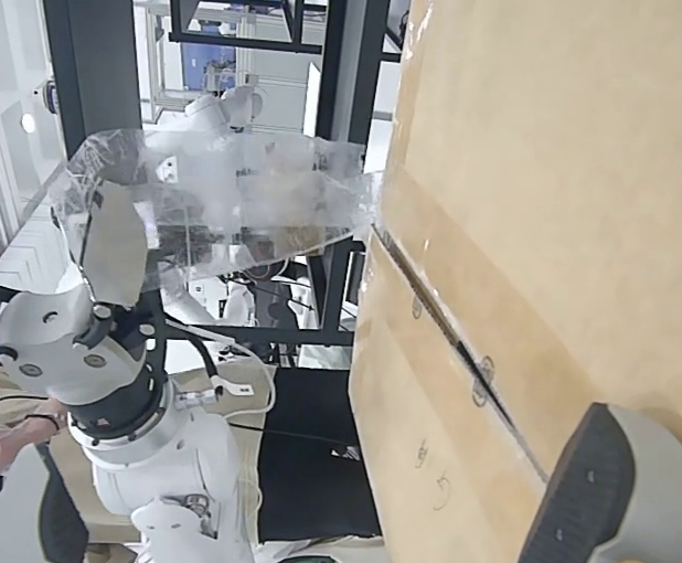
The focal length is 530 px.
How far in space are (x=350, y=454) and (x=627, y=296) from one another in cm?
82.4

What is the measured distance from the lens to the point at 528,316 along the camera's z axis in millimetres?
143

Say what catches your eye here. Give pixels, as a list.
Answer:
- tape (225, 192)

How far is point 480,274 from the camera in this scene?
172 mm

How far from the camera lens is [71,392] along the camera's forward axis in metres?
0.30

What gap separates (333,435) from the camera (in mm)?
890

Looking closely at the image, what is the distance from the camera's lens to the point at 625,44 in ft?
0.39

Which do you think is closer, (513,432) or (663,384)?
(663,384)

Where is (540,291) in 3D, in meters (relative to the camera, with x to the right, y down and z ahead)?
(0.052, 0.003, 0.139)

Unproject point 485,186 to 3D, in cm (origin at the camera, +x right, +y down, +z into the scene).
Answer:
(4.6, -2.9, 17.5)

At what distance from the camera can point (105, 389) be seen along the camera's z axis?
30.3 cm

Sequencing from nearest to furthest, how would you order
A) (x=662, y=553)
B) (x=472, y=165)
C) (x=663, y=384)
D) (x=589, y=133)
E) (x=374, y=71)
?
(x=662, y=553), (x=663, y=384), (x=589, y=133), (x=472, y=165), (x=374, y=71)

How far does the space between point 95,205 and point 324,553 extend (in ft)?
3.71

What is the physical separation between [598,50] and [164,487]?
14.39 inches

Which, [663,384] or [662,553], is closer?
[662,553]

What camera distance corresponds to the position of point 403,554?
0.697 ft

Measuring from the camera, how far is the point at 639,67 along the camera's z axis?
113 millimetres

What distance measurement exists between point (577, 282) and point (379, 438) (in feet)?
0.53
